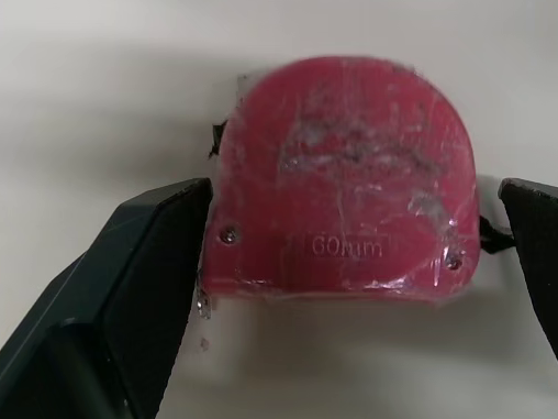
* **the red tape measure_width:** 0.053 m
* **the red tape measure distance from lens:** 0.086 m
